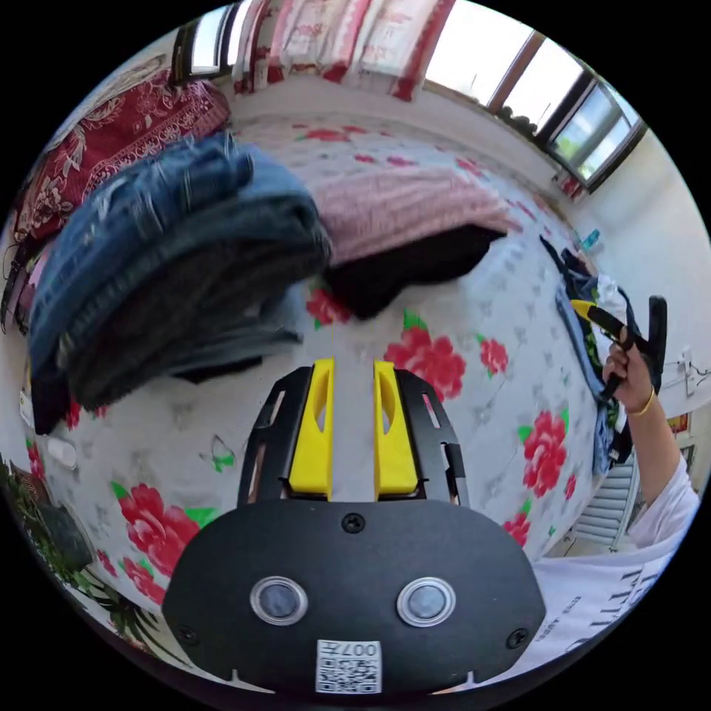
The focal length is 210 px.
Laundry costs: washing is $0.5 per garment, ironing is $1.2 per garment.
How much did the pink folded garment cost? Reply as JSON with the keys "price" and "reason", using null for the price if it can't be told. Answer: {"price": null, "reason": "The photo can't show what the garment cost."}
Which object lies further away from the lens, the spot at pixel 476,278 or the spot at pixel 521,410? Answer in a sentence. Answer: Of the pair the spot at pixel 476,278 and the spot at pixel 521,410, the one farther out is the spot at pixel 476,278.
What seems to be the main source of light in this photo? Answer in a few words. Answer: Daylight from the windows
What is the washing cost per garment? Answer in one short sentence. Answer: Washing costs $0.5 per garment.
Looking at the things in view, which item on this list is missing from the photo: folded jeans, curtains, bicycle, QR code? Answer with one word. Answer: Bicycle
